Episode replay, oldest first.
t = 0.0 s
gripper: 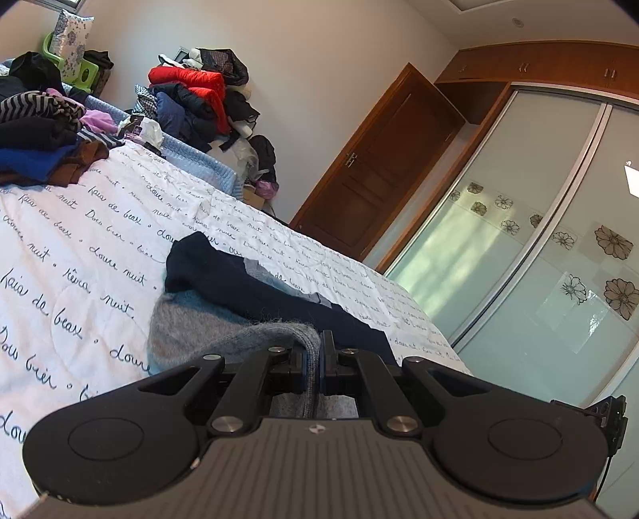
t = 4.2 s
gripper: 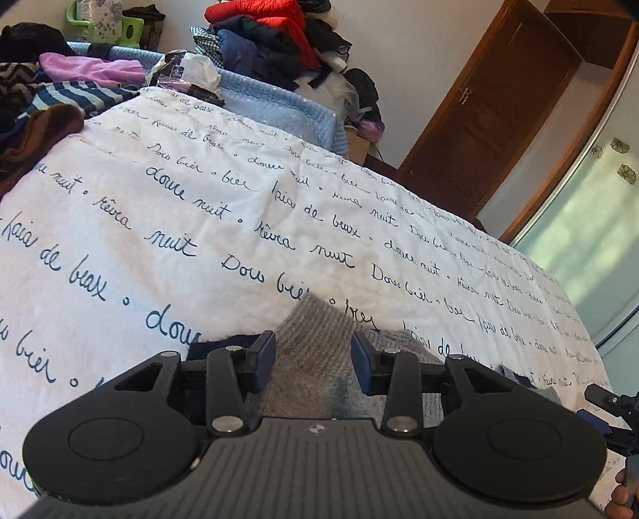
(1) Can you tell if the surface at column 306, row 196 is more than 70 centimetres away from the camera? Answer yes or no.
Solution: no
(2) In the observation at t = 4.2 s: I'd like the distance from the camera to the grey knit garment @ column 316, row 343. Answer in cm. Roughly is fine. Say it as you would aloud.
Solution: twenty centimetres
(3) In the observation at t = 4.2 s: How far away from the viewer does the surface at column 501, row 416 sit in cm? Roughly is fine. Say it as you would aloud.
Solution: six centimetres
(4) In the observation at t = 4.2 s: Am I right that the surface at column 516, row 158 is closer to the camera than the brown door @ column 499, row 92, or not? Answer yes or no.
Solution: no
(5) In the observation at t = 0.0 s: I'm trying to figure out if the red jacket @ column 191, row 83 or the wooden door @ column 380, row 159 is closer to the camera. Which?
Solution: the red jacket
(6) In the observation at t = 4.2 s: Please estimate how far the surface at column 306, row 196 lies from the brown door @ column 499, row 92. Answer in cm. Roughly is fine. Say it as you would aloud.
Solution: two hundred forty-two centimetres
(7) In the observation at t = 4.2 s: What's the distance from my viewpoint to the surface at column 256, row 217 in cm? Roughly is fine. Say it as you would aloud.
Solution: twenty-eight centimetres
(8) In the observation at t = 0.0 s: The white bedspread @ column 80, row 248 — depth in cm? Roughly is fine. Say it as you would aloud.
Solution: thirty centimetres
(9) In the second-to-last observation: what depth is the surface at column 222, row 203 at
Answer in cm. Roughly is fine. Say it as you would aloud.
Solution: seventy-six centimetres
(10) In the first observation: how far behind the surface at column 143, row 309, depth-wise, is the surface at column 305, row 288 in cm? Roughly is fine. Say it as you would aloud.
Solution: thirty-four centimetres
